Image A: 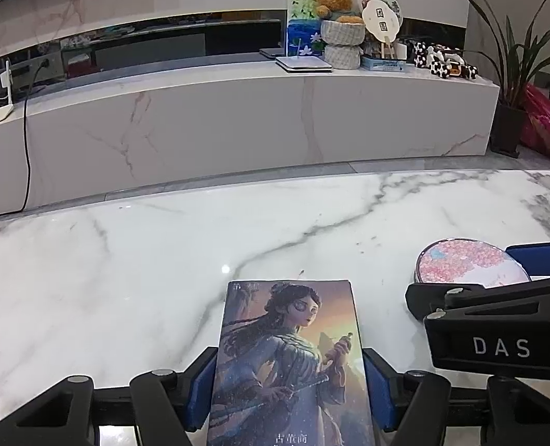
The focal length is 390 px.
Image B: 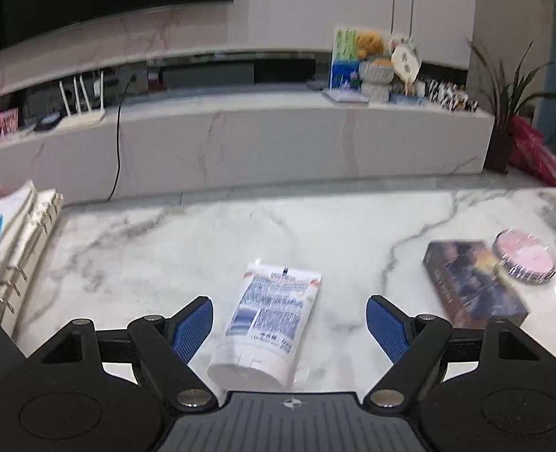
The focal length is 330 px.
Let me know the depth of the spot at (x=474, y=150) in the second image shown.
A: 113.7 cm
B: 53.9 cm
A
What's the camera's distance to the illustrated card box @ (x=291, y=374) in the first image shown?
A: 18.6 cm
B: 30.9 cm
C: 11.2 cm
C
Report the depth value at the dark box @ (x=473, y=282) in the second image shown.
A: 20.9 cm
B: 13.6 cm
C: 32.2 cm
A
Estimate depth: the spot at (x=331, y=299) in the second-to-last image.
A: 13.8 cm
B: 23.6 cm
A
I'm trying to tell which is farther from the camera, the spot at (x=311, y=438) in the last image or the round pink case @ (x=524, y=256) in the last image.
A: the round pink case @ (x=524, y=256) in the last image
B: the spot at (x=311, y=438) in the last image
A
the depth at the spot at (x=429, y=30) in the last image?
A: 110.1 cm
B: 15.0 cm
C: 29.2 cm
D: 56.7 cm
A
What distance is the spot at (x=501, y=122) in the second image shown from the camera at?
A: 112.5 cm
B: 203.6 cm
A
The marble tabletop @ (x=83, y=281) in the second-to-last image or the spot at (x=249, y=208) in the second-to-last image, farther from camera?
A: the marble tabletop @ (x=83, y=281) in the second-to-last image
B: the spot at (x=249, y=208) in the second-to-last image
B
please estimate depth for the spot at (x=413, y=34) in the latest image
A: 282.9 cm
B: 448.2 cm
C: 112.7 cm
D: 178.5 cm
C
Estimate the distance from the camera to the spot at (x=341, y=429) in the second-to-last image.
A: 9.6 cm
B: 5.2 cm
A
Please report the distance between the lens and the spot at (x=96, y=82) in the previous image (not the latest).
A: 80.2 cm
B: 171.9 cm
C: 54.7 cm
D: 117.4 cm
D
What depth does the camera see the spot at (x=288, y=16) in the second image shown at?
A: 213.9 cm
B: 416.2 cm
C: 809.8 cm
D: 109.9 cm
D
